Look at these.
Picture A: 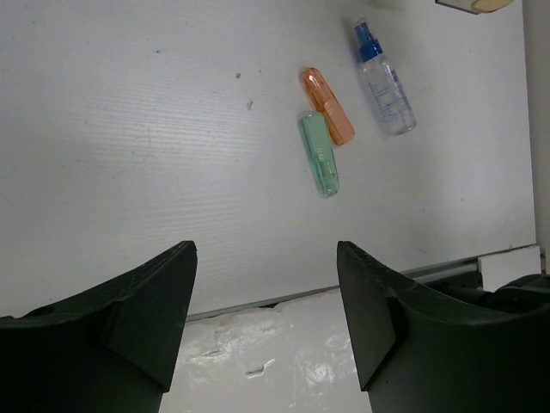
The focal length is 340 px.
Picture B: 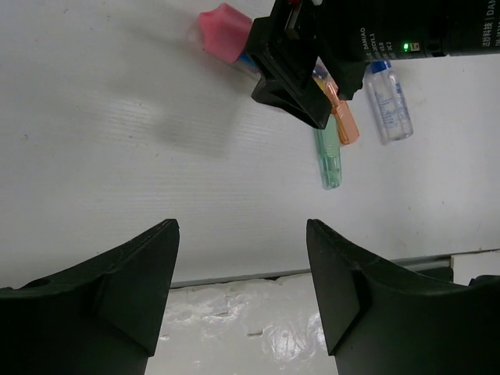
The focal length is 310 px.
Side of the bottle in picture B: right.
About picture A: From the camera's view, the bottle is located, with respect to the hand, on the right.
